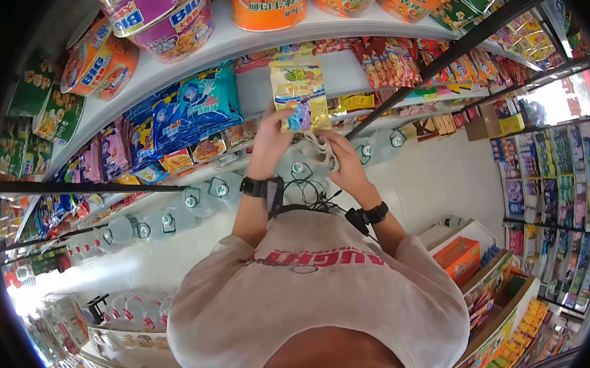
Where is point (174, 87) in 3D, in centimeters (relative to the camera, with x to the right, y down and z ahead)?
(-34.2, -27.0, 46.2)

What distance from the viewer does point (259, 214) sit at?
0.433m

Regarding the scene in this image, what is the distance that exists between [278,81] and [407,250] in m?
0.433

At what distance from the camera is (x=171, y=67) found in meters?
0.246

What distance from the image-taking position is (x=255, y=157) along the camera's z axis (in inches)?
15.81

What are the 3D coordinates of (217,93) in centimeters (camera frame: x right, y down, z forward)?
(-17.4, -20.2, 40.7)

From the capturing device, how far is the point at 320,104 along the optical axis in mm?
431

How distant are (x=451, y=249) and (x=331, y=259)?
1277 millimetres

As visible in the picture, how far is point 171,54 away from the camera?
220 mm

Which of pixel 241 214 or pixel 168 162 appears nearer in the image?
pixel 241 214

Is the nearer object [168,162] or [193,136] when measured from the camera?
[193,136]

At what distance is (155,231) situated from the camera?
133.6 centimetres

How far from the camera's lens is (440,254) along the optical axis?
105.8 centimetres

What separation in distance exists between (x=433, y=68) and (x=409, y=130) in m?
1.030

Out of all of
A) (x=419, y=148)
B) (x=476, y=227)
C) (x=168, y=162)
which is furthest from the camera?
(x=419, y=148)

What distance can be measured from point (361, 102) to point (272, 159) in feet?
2.072

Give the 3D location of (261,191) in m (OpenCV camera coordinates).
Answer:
(-0.069, 0.014, 0.418)

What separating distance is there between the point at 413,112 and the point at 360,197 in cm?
107.6

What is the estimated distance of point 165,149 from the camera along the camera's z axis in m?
0.469

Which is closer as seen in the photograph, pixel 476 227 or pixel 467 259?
pixel 467 259

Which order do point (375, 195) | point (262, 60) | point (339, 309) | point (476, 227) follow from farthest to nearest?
point (476, 227), point (262, 60), point (375, 195), point (339, 309)

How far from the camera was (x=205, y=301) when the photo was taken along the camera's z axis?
199 millimetres

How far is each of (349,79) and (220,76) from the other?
38.4 cm
